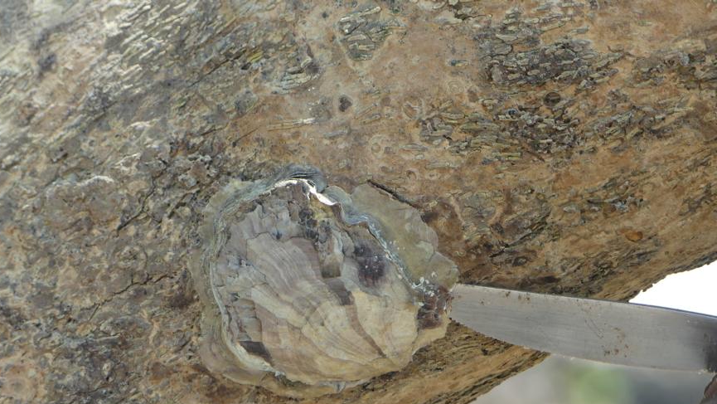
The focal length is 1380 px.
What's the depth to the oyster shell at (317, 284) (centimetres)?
32.8 centimeters
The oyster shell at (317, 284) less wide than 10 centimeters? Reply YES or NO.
YES
